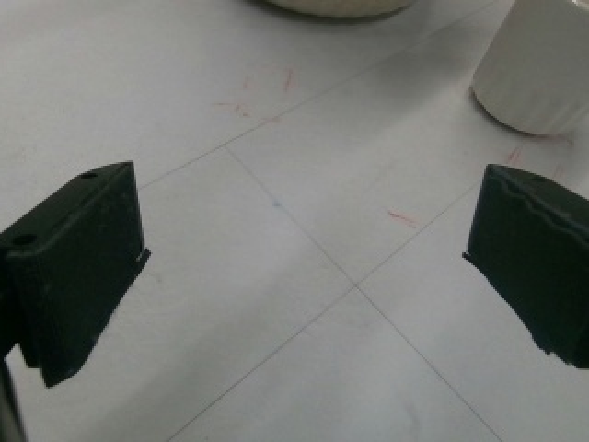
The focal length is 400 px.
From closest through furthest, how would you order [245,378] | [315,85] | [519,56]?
[245,378] < [519,56] < [315,85]

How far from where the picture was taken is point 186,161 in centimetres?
18.6

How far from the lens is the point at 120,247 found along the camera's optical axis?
0.085 meters

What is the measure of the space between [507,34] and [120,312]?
21.5cm

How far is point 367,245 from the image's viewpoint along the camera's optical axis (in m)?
0.174

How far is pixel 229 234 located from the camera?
0.168 metres

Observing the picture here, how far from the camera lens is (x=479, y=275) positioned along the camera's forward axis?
17.2cm

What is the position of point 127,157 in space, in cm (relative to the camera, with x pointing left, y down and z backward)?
(7.8, -3.0, -18.3)

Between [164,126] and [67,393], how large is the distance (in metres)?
0.125

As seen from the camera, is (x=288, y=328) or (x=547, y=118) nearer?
(x=288, y=328)

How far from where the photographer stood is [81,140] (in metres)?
0.185

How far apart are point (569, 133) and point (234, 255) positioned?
20.0cm

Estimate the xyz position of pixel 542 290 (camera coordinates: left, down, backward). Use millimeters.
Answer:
(-47, 13, -77)

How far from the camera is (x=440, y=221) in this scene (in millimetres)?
185

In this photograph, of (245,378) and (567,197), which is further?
(245,378)

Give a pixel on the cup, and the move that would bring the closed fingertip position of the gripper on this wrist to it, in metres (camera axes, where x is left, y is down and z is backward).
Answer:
(564,61), offset (-0.119, -0.066, -0.074)

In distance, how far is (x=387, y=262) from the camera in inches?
6.71

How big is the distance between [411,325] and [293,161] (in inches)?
3.59
